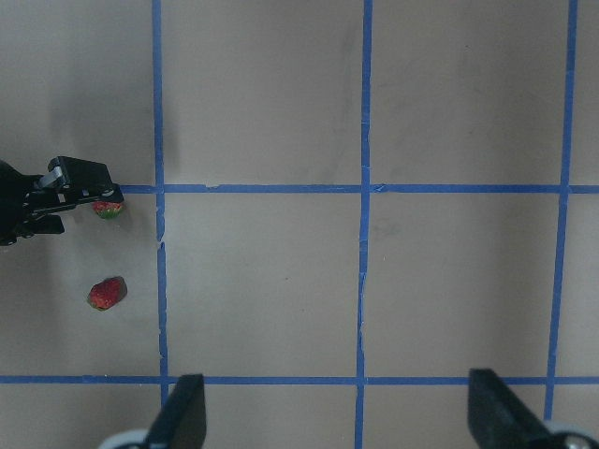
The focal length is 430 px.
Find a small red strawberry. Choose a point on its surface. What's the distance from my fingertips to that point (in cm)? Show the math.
Where the fingertips would meet: at (333, 382), depth ≈ 16.0 cm
Small red strawberry: at (109, 292), depth ≈ 50.6 cm
Ahead = object depth − fingertip depth = 50.6 − 16.0 = 34.6 cm
Right of the fingertips ≈ -23.6 cm
Down from the fingertips ≈ 2.0 cm
Total distance = √(ahead² + right² + down²) = √(34.6² + (-23.6)² + 2.0²) = 41.9 cm
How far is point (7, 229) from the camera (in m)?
0.368
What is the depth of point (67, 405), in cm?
54.4
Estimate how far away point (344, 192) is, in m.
0.517
